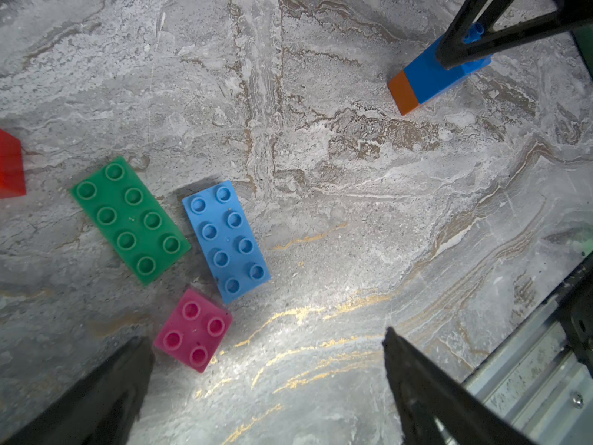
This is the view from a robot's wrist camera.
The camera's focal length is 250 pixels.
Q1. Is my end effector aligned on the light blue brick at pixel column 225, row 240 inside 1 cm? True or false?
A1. False.

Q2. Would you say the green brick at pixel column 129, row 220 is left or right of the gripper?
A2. Should be left.

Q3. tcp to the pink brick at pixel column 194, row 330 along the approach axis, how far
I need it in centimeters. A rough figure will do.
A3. It's 3 cm.

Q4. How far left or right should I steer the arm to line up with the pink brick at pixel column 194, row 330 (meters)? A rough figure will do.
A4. Around 0.04 m left.

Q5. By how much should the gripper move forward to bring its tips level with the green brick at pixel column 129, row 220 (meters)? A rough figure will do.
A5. The green brick at pixel column 129, row 220 is 0.06 m ahead.

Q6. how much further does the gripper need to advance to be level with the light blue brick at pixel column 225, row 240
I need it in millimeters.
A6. Roughly 65 mm ahead of the tips.

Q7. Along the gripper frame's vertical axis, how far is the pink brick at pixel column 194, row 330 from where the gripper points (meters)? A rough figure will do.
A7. It's 0.03 m down.

